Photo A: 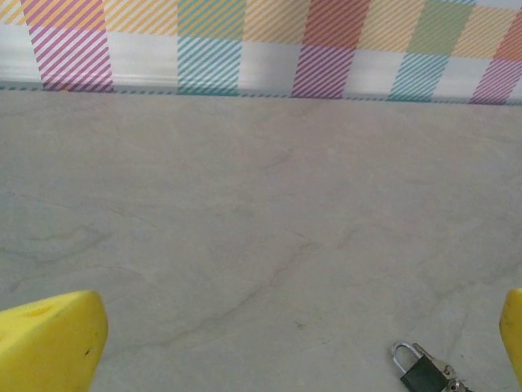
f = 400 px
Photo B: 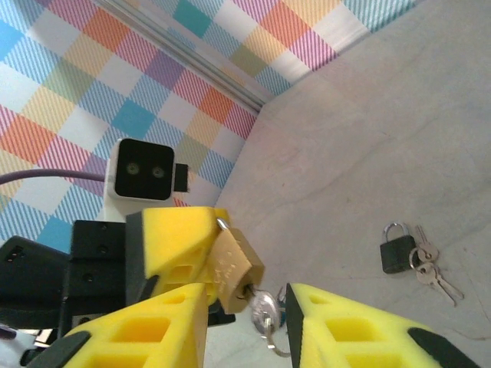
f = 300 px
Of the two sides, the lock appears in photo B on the right.
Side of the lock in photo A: right.
